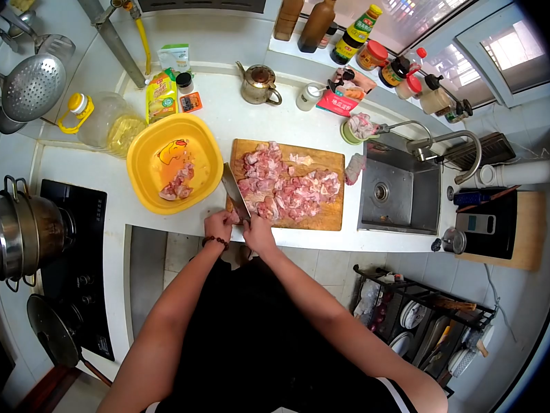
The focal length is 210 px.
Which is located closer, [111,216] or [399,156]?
[111,216]

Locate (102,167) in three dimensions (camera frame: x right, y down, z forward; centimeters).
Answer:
(-61.5, -13.7, 56.1)

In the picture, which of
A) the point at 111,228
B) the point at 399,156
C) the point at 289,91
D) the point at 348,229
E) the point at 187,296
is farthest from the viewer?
the point at 399,156

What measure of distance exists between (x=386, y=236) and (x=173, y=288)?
78.7cm

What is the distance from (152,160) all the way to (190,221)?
24.0 cm

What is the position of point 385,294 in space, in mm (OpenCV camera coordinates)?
(802, 626, 1273)

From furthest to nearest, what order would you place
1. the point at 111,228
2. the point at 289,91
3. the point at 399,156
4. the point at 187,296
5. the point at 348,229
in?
the point at 399,156 → the point at 348,229 → the point at 289,91 → the point at 111,228 → the point at 187,296

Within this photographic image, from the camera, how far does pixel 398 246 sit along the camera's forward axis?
2.641ft

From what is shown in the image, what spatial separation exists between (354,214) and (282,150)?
1.179 feet

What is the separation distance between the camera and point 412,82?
0.528 metres

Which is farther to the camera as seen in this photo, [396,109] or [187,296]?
[396,109]

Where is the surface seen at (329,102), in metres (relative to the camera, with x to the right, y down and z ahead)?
(0.200, -0.370, 0.675)

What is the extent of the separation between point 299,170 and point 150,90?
2.015 feet

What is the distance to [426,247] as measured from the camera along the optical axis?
83.7 centimetres

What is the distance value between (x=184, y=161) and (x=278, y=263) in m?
0.430

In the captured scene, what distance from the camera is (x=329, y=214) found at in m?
0.703

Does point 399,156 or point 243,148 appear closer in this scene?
point 243,148

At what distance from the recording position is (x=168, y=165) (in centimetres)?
61.3

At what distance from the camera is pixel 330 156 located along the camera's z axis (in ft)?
2.333

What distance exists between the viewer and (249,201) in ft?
2.129

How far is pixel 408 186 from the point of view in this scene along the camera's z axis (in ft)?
3.493

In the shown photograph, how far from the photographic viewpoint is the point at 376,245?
77.0 cm

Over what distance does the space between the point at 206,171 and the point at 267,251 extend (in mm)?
325
